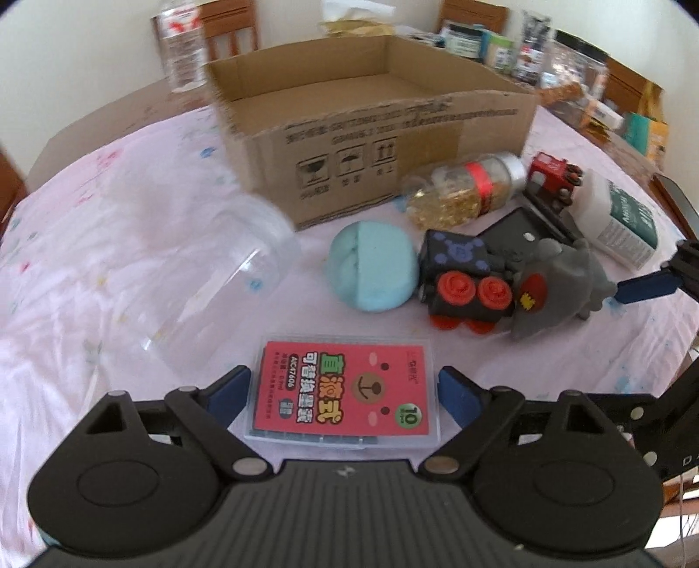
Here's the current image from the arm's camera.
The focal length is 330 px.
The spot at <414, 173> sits 204 mm from the camera.
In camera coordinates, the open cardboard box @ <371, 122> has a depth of 168 mm.
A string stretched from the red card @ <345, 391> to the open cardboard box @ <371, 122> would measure 144 mm.
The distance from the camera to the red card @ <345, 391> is 136 mm.
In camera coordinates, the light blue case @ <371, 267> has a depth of 167 mm.
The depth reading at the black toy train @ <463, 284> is 152 mm.
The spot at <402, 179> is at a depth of 206 mm.
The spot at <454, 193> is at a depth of 180 mm.
